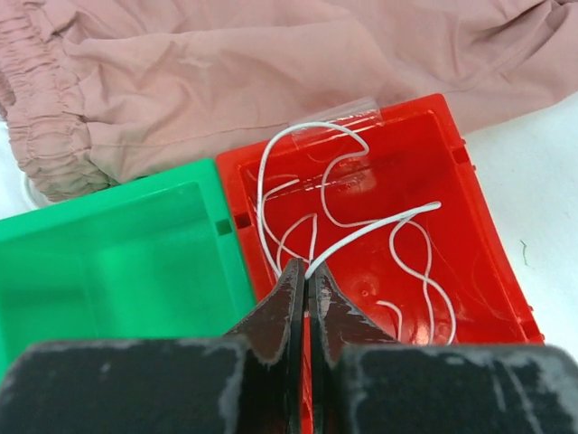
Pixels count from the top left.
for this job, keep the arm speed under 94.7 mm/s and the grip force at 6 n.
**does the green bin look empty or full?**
the part in view looks empty

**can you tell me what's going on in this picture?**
a dark gripper is over a green bin and a red bin with white strands in and above the red one, and some pinkish fabric lies behind them on a white surface.

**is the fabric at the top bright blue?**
no, it's a dusty pink

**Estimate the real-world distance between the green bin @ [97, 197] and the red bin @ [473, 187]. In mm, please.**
180mm

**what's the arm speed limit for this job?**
94.7 mm/s

